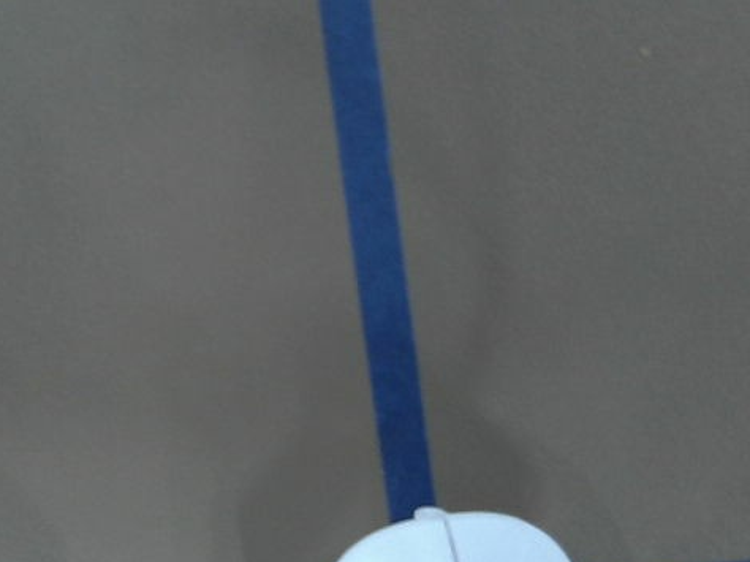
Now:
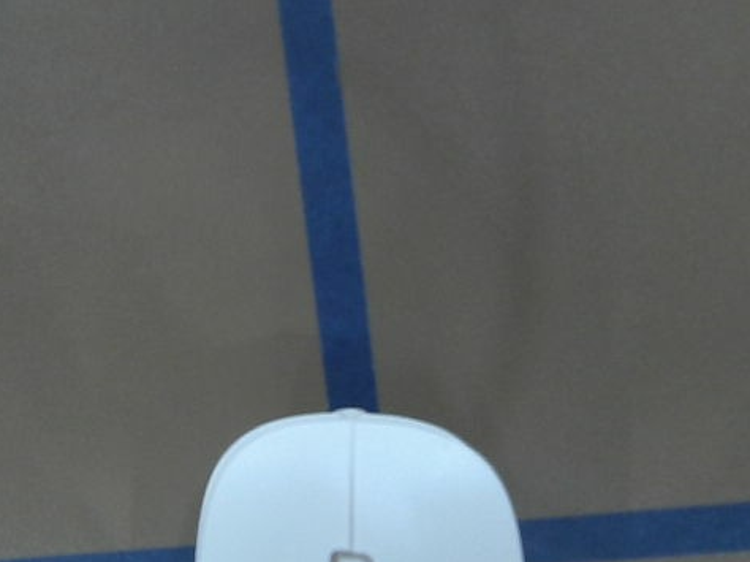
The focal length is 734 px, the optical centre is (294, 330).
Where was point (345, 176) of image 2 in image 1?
[395, 254]
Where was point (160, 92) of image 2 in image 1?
[216, 178]
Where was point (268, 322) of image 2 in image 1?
[323, 392]
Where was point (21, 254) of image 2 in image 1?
[84, 331]
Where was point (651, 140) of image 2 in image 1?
[689, 216]
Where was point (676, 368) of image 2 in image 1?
[716, 431]
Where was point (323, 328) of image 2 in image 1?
[376, 398]
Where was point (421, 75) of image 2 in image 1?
[467, 158]
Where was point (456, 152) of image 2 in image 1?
[501, 231]
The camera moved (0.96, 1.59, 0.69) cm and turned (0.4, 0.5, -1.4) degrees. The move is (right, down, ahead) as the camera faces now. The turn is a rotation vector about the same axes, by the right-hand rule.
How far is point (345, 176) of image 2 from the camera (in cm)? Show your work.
In image 1: (395, 254)
Lens distortion: small
Without the rotation = (395, 254) rotated by (-0.4, -0.5, 1.4) degrees = (390, 262)
Parallax in y = 262 − 176 = 86 px
Pixels from centre = 262 − 330 = -68 px
Depth = (focal length × move down − pixels from centre × move ahead) / parallax = (734 × 1.59 − (-68) × 0.69) / 86 = (1167.06 − (-46.92)) / 86 = 1213.98 / 86 = 14.1 cm
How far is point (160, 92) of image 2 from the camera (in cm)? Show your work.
In image 1: (216, 178)
Lens distortion: small
Without the rotation = (216, 178) rotated by (-0.4, -0.5, 1.4) degrees = (213, 181)
Parallax in y = 181 − 92 = 89 px
Pixels from centre = 181 − 330 = -149 px
Depth = (focal length × move down − pixels from centre × move ahead) / parallax = (734 × 1.59 − (-149) × 0.69) / 89 = (1167.06 − (-102.81)) / 89 = 1269.87 / 89 = 14.3 cm
